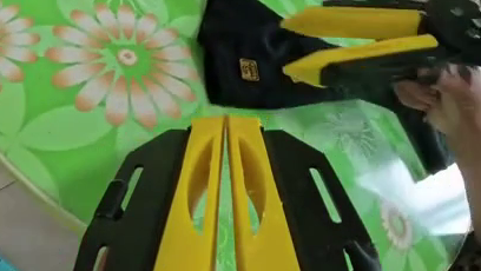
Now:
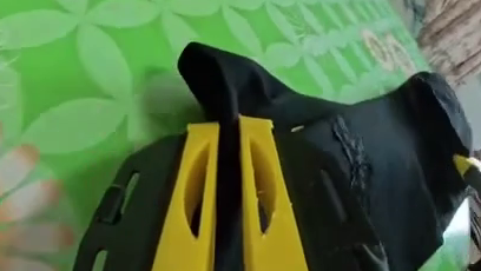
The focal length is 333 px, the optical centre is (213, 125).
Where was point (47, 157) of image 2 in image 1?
[182, 37]
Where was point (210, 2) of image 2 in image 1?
out of view
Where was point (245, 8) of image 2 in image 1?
out of view
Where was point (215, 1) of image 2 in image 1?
out of view
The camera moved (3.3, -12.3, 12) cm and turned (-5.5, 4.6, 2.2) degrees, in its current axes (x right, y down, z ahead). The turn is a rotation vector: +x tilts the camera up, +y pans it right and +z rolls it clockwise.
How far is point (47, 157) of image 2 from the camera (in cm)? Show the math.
Match in image 1: (182, 37)
Lens distortion: too large to triangulate
Depth by eye ~ 16.2 cm
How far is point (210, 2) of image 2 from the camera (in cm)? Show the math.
Match in image 1: out of view, so can't triangulate
Depth by eye ~ 30.2 cm
